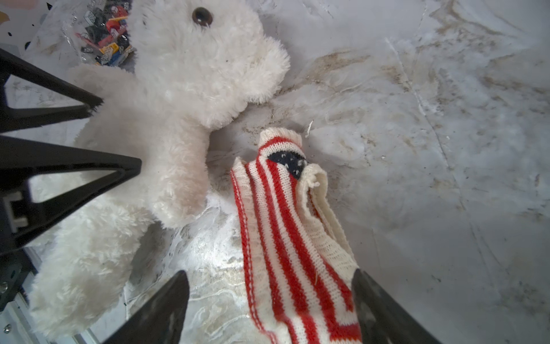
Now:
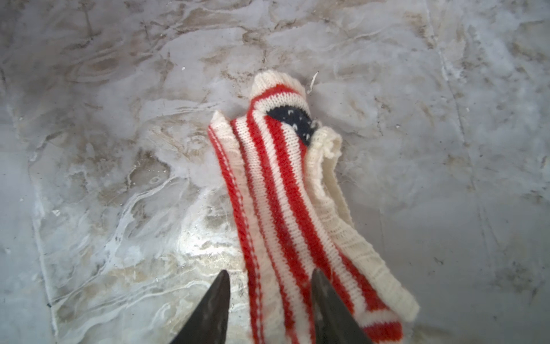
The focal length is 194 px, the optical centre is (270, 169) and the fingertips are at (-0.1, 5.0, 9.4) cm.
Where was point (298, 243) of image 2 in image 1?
[291, 253]
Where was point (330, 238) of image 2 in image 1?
[317, 250]
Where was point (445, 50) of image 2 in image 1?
[420, 91]
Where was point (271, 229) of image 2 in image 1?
[271, 242]
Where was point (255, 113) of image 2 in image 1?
[260, 157]
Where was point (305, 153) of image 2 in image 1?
[296, 184]
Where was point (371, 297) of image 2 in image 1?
[348, 298]
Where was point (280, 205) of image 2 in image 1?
[278, 224]
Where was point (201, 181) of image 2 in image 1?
[228, 209]
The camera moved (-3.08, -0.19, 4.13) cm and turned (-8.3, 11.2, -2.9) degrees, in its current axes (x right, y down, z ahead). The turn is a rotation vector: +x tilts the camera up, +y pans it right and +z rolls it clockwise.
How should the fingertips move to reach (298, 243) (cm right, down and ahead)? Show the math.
Same point in image 1: (291, 253)
Lens distortion: small
With the camera's turn undone = (291, 253) rotated by (8.3, -11.2, 2.9) degrees = (249, 221)
Parallax in x = 249 − 298 = -49 px
Pixels from centre = 249 − 270 = -21 px
Depth = (focal length × move right − pixels from centre × move ahead) / parallax = (194 × (-3.08) − (-21) × 4.13) / (-49) = (-597.52 − (-86.73)) / (-49) = -510.79 / (-49) = 10.4 cm
Right of the camera ≈ 1.5 cm
Down from the camera ≈ 3.7 cm
From the fingertips = (right, down, depth) − fingertips = (1.5, 3.7, 10.4) − (-0.1, 5.0, 9.4) = (1.6, -1.3, 1.0) cm
Between the fingers? maybe
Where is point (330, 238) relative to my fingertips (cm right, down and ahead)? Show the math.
Same point in image 1: (317, 250)
Lens distortion: small
With the camera's turn undone = (317, 250) rotated by (8.3, -11.2, 2.9) degrees = (274, 218)
Parallax in x = 274 − 330 = -56 px
Pixels from centre = 274 − 270 = 4 px
Depth = (focal length × move right − pixels from centre × move ahead) / parallax = (194 × (-3.08) − 4 × 4.13) / (-56) = (-597.52 − 16.52) / (-56) = -614.04 / (-56) = 11.0 cm
Right of the camera ≈ 3.4 cm
Down from the camera ≈ 3.6 cm
From the fingertips = (right, down, depth) − fingertips = (3.4, 3.6, 11.0) − (-0.1, 5.0, 9.4) = (3.5, -1.4, 1.6) cm
Between the fingers? no
